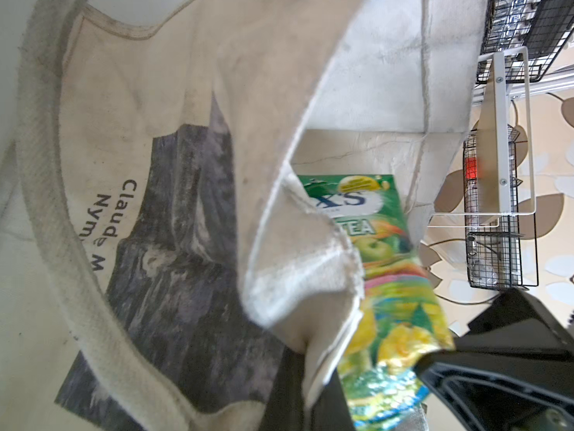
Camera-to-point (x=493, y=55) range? around 33.2 cm
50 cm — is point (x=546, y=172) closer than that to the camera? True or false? false
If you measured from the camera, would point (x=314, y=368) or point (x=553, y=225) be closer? point (x=314, y=368)
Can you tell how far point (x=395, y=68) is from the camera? around 17.2 cm
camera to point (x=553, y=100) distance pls around 63.0 cm
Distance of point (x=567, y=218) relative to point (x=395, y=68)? around 75.9 cm
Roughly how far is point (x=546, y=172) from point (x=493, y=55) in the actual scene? around 49.6 cm
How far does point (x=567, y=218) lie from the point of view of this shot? around 60.1 cm
